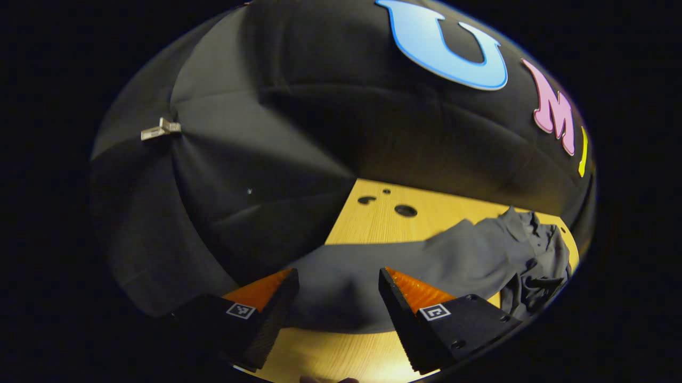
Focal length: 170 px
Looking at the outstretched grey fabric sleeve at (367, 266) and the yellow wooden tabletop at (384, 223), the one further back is the yellow wooden tabletop.
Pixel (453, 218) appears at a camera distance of 323mm.
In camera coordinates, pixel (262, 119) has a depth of 322mm.
